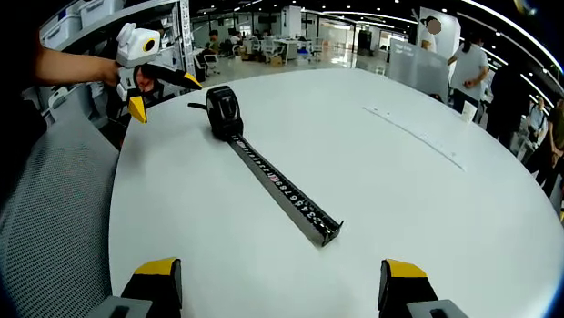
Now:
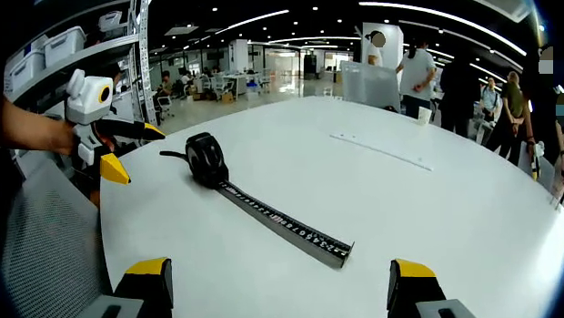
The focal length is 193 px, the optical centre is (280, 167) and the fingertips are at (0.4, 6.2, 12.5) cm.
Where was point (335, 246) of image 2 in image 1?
[322, 220]
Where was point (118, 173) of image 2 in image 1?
[138, 113]
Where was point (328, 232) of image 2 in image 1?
[321, 204]
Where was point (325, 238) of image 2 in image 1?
[315, 208]
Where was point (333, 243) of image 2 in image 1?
[321, 217]
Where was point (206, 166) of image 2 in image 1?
[220, 118]
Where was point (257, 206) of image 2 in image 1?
[260, 162]
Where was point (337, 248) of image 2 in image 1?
[324, 223]
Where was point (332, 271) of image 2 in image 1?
[313, 248]
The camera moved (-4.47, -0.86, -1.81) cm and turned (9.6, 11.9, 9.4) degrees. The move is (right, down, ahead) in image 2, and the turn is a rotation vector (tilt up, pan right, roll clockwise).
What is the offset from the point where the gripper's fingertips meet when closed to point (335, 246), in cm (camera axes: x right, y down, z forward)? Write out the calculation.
Same point in image 1: (322, 220)
Lens distortion: too large to triangulate
Depth ≈ 19.3 cm
Right of the camera ≈ 6.0 cm
Down from the camera ≈ 8.6 cm
From the fingertips = (right, down, depth) - fingertips = (6.0, 8.6, 19.3) - (0.4, 6.2, 12.5) = (5.6, 2.4, 6.8) cm
If I closed now, would that point be between the fingertips? no
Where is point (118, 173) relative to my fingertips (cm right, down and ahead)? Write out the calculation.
Same point in image 1: (138, 113)
Lens distortion: too large to triangulate
Depth ≈ 15.6 cm
Right of the camera ≈ -17.7 cm
Down from the camera ≈ 0.6 cm
From the fingertips = (right, down, depth) - fingertips = (-17.7, 0.6, 15.6) - (0.4, 6.2, 12.5) = (-18.1, -5.6, 3.1) cm
If I closed now, would that point be between the fingertips? no
